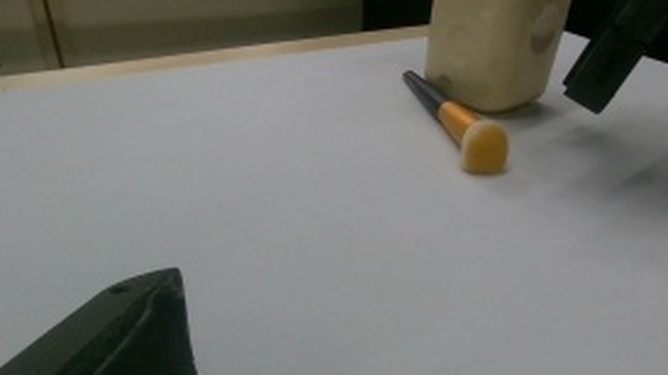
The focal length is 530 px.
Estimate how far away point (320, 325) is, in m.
0.208
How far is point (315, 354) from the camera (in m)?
0.195
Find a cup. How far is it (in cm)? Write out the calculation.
Pixel: (501, 20)
Opposite edges: (429, 20), (557, 41)
Apparent size = sqrt((557 - 429)**2 + (41 - 20)**2) = 130 px
Real size ~ 9.7 cm
Distance = focal length * real size / apparent size = 530 * 9.7 / 130 = 39.5 cm
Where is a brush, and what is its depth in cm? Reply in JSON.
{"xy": [464, 132], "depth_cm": 34.0}
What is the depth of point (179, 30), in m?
1.463
